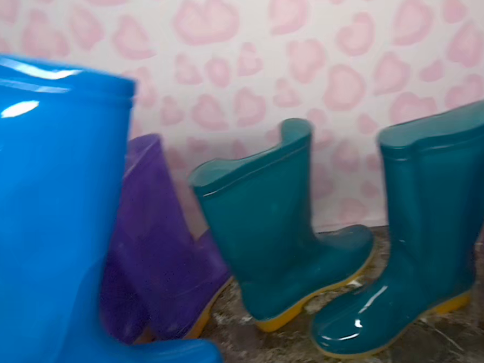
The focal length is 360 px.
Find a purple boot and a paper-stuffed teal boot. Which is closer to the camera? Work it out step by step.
Purple boot: at (177, 273), depth ~ 50.5 cm
Paper-stuffed teal boot: at (444, 154), depth ~ 36.2 cm
Comparison: 36.2 < 50.5
Closer: paper-stuffed teal boot
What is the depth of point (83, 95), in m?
0.223
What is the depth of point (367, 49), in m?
0.554
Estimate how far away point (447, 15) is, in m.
0.523
